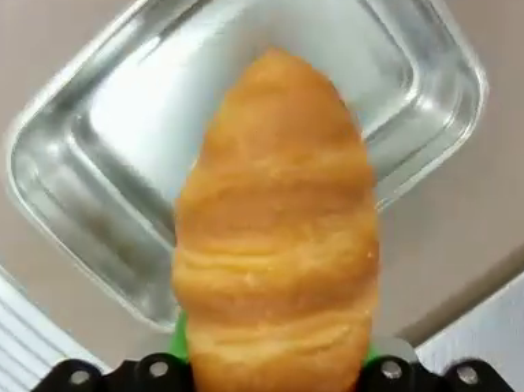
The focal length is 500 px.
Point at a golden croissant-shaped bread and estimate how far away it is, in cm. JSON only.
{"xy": [275, 216], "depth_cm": 9.8}
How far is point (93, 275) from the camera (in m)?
0.209
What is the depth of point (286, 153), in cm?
10.0
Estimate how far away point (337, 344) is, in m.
0.097
